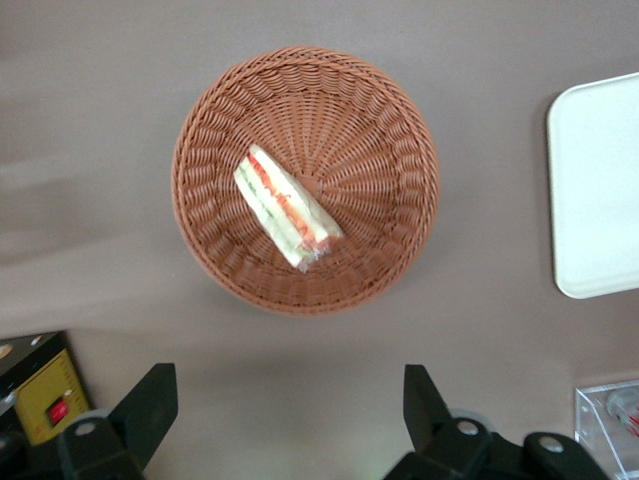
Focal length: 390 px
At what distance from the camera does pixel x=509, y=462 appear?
around 9.8 centimeters
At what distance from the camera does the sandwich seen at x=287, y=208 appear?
around 38.5 centimeters
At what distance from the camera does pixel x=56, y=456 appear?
around 9.7 centimeters
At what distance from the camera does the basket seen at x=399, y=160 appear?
around 44.9 centimeters
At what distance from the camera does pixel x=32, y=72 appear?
around 43.9 centimeters
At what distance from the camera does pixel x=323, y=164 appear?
around 45.1 centimeters
